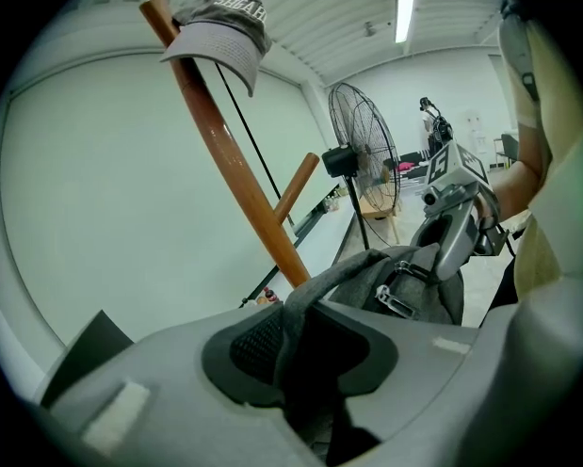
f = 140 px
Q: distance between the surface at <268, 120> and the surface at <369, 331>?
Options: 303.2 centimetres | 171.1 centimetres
171.1 centimetres
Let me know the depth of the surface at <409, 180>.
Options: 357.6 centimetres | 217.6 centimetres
217.6 centimetres
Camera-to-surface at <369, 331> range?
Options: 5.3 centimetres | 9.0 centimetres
5.3 centimetres
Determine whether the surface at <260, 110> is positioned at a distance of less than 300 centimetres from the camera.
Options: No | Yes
Yes
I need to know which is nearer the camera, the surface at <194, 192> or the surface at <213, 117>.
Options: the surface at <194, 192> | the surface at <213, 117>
the surface at <213, 117>
